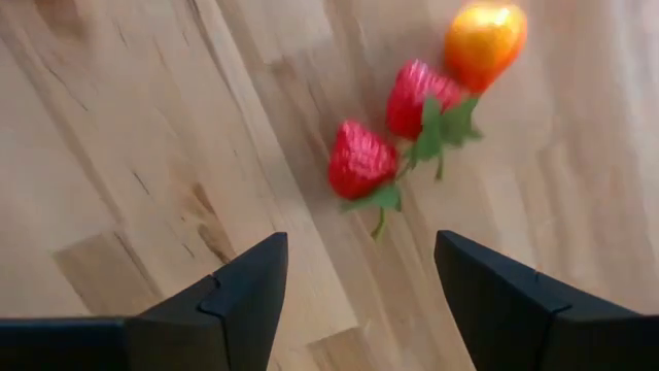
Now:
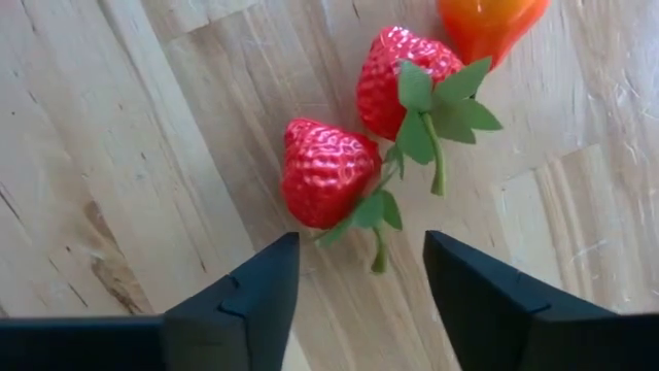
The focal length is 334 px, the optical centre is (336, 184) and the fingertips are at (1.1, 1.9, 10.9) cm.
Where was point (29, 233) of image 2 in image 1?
[156, 207]
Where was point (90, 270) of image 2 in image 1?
[197, 233]
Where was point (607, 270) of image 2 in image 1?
[567, 235]
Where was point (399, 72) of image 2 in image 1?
[420, 102]
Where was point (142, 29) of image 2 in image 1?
[237, 66]
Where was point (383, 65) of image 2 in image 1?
[407, 92]
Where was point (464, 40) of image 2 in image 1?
[464, 76]
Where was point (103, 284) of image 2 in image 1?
[206, 244]
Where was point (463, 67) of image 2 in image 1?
[462, 96]
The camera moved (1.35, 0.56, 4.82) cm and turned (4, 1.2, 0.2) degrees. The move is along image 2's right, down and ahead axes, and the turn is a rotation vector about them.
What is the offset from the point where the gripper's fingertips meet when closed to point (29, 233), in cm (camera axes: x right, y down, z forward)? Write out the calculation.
Same point in image 1: (156, 207)
Lens distortion: small
Corrected for the turn = (156, 207) rotated by (-4, -1.2, -0.2) degrees = (146, 232)
Parallax in x = 146 - 29 = 117 px
Pixels from centre = 146 - 336 = -190 px
Depth = (focal length * move right - pixels from centre * move ahead) / parallax = (334 * 1.35 - (-190) * 4.82) / 117 = (450.9 - (-915.8)) / 117 = 1366.7 / 117 = 11.7 cm
Right of the camera = (x - centre x) * depth / focal length = (29 - 336) * 11.7 / 334 = -10.8 cm
Down from the camera = (y - centre y) * depth / focal length = (233 - 184) * 11.7 / 334 = 1.7 cm
Offset = (right, down, depth) - fingertips = (-10.8, 1.7, 11.7) - (1.1, 1.9, 10.9) = (-11.9, -0.2, 0.8) cm
Between the fingers? no
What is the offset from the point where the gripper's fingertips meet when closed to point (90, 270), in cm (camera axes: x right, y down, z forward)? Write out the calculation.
Same point in image 1: (197, 233)
Lens distortion: small
Corrected for the turn = (197, 233) rotated by (-4, -1.2, -0.2) degrees = (187, 258)
Parallax in x = 187 - 90 = 97 px
Pixels from centre = 187 - 336 = -149 px
Depth = (focal length * move right - pixels from centre * move ahead) / parallax = (334 * 1.35 - (-149) * 4.82) / 97 = (450.9 - (-718.18)) / 97 = 1169.08 / 97 = 12.1 cm
Right of the camera = (x - centre x) * depth / focal length = (90 - 336) * 12.1 / 334 = -8.9 cm
Down from the camera = (y - centre y) * depth / focal length = (270 - 184) * 12.1 / 334 = 3.1 cm
Offset = (right, down, depth) - fingertips = (-8.9, 3.1, 12.1) - (1.1, 1.9, 10.9) = (-10.0, 1.2, 1.2) cm
Between the fingers? no
